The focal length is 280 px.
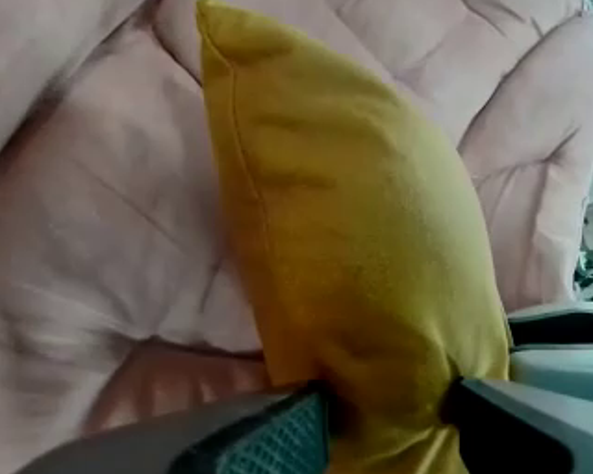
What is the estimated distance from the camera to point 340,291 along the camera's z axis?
0.094 metres

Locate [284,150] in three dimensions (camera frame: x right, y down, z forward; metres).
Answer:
(-0.005, -0.030, 0.099)

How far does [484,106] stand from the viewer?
0.309m

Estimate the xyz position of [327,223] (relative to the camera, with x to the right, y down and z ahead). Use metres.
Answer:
(0.010, -0.005, 0.095)

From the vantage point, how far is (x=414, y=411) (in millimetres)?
84

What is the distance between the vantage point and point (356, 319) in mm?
92

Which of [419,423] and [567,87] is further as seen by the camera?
[567,87]

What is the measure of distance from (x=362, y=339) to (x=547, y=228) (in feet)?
0.950

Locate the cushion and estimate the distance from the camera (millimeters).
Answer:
[341,254], 93 millimeters

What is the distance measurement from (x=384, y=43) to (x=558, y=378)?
1.140 feet

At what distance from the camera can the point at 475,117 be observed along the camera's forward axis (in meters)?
0.314

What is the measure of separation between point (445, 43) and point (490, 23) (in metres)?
0.080

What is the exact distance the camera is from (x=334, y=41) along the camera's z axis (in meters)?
0.260

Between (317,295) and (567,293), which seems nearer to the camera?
(317,295)

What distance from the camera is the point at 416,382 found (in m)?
0.084

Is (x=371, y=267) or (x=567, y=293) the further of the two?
(x=567, y=293)

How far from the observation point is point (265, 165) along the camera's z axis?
0.103 meters

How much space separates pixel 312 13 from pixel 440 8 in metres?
0.160
